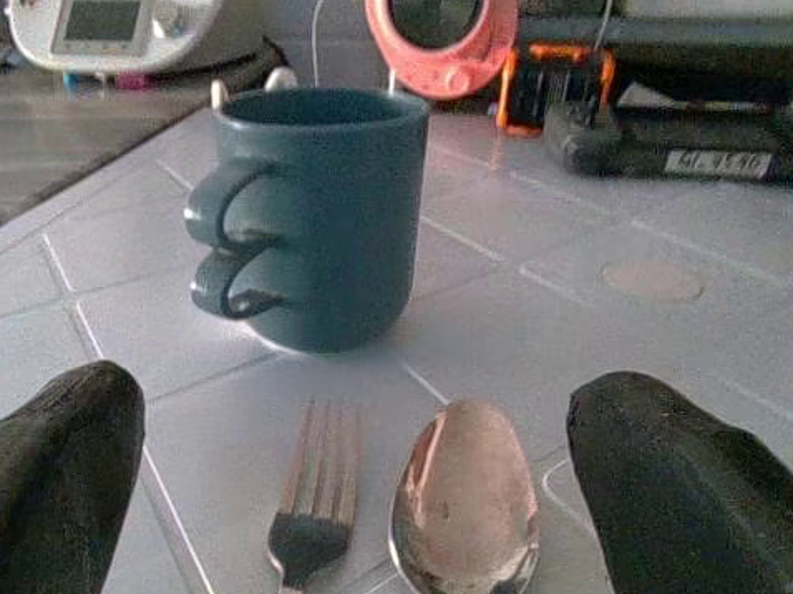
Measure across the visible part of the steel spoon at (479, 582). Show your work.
Actual size ≈ 3.0 cm
Edge pixels: (410, 582), (528, 582)
Apparent size = 528 − 410 = 118 px
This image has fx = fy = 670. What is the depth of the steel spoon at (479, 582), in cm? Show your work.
Depth = focal length × actual size / apparent size = 670 × 3.0 / 118 = 17.0 cm
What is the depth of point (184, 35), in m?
0.71
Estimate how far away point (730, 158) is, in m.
0.43
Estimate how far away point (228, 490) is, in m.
0.20
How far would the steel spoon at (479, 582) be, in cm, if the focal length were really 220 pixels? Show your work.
Depth = focal length × actual size / apparent size = 220 × 3.0 / 118 = 5.6 cm
